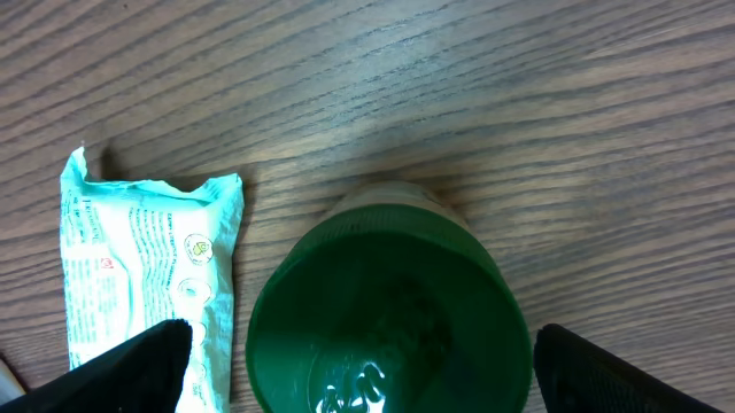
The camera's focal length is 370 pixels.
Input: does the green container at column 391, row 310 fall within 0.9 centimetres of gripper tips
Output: no
